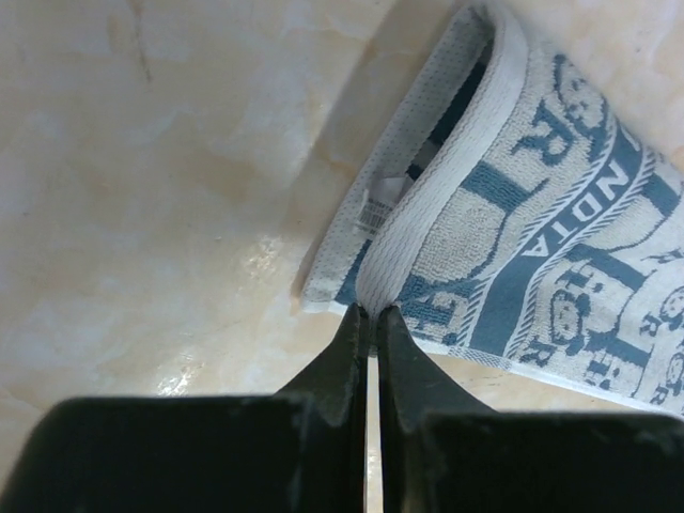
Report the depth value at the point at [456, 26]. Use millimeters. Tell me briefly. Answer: Looking through the camera, the point at [456, 26] is about 143mm away.
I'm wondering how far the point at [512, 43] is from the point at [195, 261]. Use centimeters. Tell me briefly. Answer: From the point at [195, 261] to the point at [512, 43] it is 12cm.
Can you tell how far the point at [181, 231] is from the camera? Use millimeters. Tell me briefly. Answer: In camera coordinates, the point at [181, 231] has a depth of 149mm.
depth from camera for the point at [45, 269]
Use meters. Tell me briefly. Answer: From where the picture was taken, the point at [45, 269] is about 0.14m away.
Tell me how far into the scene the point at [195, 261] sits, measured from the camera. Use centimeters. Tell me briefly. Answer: Relative to the camera, the point at [195, 261] sits at a depth of 16cm.
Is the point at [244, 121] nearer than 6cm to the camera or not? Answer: no
